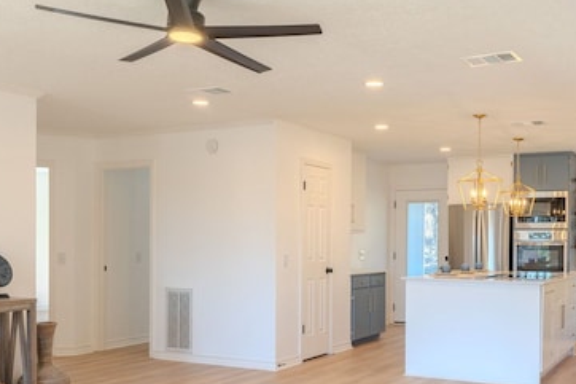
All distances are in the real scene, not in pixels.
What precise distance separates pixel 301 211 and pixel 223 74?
2.50m

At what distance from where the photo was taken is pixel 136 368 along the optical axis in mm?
6994

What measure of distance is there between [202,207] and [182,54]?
291cm

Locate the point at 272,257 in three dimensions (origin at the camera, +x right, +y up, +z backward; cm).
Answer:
(-14, -64, -690)

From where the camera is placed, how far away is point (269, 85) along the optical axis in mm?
5497

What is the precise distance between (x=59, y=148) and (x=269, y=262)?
280cm

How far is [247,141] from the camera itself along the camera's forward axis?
23.5 feet

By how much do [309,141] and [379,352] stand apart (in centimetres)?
250

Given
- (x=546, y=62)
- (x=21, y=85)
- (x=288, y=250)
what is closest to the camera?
(x=546, y=62)

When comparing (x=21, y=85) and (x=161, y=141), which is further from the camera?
(x=161, y=141)

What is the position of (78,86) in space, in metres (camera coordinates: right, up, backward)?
(-1.60, 0.80, -5.63)

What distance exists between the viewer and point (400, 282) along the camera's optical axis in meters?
10.7

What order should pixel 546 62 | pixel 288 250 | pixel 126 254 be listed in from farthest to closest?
pixel 126 254
pixel 288 250
pixel 546 62

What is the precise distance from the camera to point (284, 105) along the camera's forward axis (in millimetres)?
6310

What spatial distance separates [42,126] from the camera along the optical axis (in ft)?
25.0

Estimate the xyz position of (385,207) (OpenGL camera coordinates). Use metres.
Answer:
(1.50, -0.25, -10.74)

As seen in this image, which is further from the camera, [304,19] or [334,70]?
[334,70]

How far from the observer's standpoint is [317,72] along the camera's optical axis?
5061 millimetres

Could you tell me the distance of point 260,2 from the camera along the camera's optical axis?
11.9 ft

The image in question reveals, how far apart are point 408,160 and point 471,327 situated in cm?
448

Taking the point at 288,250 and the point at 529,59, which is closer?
the point at 529,59

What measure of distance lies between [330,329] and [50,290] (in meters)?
3.10

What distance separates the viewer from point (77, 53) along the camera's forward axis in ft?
15.3
